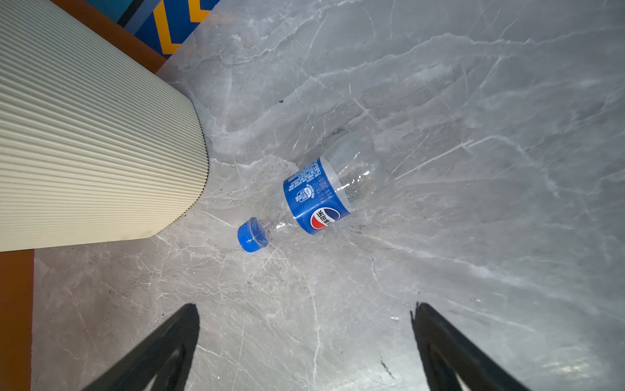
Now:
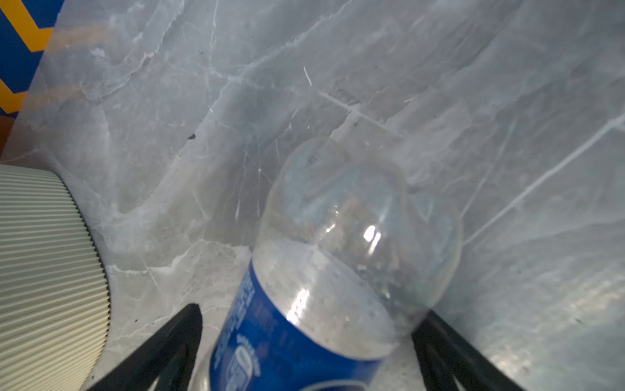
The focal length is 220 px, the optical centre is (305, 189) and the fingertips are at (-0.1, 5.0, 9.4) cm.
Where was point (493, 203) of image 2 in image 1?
[409, 166]
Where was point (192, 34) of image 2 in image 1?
[296, 47]
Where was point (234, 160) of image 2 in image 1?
[301, 119]
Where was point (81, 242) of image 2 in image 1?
[200, 140]
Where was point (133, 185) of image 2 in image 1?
[239, 118]
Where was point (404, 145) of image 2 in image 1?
[382, 133]
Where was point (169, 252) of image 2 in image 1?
[251, 157]
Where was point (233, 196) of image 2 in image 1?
[295, 137]
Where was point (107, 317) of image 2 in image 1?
[204, 184]
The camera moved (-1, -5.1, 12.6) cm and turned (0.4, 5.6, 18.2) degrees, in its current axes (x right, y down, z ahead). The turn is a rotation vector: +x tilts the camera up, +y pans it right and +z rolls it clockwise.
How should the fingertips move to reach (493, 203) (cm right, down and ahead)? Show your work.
In image 1: (409, 166)
Lens distortion: small
With the camera's turn undone = (409, 166) rotated by (-0.4, -5.6, -18.2) degrees = (373, 142)
Disparity in x = 373 − 493 = -120 px
Pixels from centre = 373 − 305 = 68 px
Depth = (focal length × move right − pixels from centre × move ahead) / disparity = (220 × (-1) − 68 × 12.6) / (-120) = (-220 − 856.8) / (-120) = -1076.8 / (-120) = 9.0 cm
Right of the camera = (x − centre x) × depth / focal length = (493 − 305) × 9.0 / 220 = 7.7 cm
Down from the camera = (y − centre y) × depth / focal length = (203 − 189) × 9.0 / 220 = 0.6 cm
From the fingertips = (right, down, depth) − fingertips = (7.7, 0.6, 9.0) − (-0.1, 5.0, 9.4) = (7.8, -4.4, -0.4) cm
Is that point where the fingertips would close? no
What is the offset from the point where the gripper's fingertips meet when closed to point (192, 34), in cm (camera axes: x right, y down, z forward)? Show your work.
In image 1: (296, 47)
Lens distortion: small, but non-square pixels can throw off triangulation
Depth ≈ 16.0 cm
Right of the camera ≈ -8.2 cm
Down from the camera ≈ -10.5 cm
From the fingertips = (right, down, depth) − fingertips = (-8.2, -10.5, 16.0) − (-0.1, 5.0, 9.4) = (-8.1, -15.5, 6.6) cm
Is that point where the fingertips would close? no
